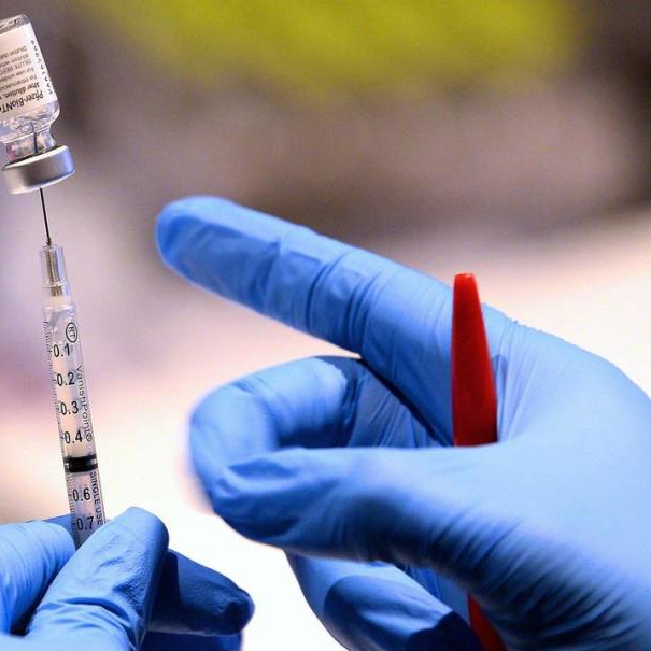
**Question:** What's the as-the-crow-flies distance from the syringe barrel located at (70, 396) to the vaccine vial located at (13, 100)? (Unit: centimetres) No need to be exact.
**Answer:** Approximately 6 centimeters.

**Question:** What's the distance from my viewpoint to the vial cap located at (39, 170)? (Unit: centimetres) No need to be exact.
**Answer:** Approximately 30 centimeters.

